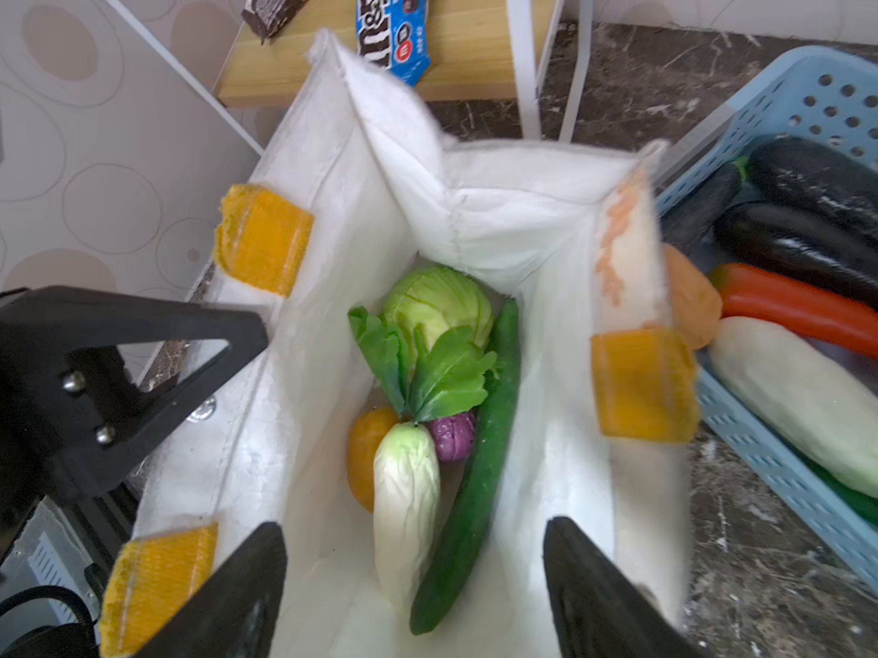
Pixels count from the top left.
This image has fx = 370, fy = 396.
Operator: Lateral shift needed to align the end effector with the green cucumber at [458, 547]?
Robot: 3.0 cm right
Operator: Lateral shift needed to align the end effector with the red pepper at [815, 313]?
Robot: 28.2 cm right
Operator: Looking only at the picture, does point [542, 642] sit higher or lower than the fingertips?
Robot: Lower
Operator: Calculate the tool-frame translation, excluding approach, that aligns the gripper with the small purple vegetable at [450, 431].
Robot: 2.9 cm right / 10.0 cm down
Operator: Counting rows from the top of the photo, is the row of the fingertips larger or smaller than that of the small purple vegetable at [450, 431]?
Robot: Larger
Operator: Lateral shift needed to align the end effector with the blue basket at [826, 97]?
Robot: 29.7 cm right
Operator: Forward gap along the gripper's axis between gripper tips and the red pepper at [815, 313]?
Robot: Approximately 17.1 cm
